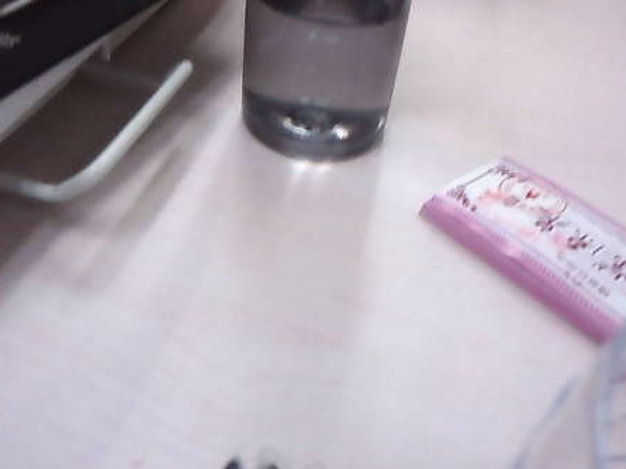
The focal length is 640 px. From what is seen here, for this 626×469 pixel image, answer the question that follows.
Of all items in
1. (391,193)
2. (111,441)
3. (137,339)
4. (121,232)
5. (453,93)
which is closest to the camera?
(111,441)

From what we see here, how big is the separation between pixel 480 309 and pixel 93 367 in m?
0.136

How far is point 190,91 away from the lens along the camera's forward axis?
32.1 centimetres

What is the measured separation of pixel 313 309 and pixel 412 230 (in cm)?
6.2

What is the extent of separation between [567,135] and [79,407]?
0.865 feet

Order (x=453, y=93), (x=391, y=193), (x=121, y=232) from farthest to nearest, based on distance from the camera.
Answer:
(x=453, y=93)
(x=391, y=193)
(x=121, y=232)

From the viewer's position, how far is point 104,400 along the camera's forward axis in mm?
194

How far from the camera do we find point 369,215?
0.269 m

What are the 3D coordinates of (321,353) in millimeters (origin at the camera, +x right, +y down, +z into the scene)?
(3, 40, 216)

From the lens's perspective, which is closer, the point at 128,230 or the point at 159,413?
the point at 159,413

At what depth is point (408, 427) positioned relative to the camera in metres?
0.199

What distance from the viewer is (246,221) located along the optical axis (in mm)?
258

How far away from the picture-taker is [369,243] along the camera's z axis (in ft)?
0.842

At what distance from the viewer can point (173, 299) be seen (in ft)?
0.737

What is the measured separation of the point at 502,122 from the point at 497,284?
0.118 meters

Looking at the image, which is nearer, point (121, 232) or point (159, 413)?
point (159, 413)

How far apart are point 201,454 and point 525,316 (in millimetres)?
126

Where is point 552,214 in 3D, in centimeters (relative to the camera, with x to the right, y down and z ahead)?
(10.0, -0.9, 26.9)

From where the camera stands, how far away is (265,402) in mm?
200

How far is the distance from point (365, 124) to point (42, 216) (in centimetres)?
14.2

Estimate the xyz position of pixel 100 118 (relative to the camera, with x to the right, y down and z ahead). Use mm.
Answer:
(-97, -53, 292)

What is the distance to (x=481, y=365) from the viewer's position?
0.718ft

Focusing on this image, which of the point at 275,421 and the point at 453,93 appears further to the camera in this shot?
the point at 453,93
